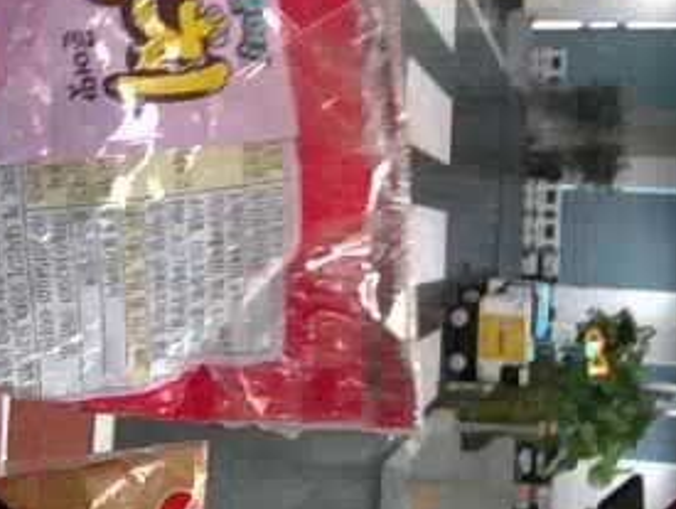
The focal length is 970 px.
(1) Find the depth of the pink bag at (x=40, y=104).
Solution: 19.0cm
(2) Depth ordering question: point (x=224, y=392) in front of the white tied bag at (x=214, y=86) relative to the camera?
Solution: not in the image
